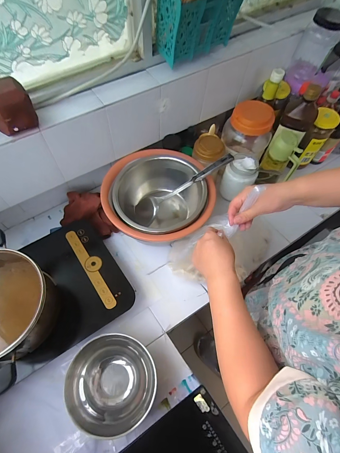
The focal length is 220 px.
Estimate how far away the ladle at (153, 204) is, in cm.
60.1
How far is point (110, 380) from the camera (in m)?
0.426
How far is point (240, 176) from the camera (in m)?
0.628
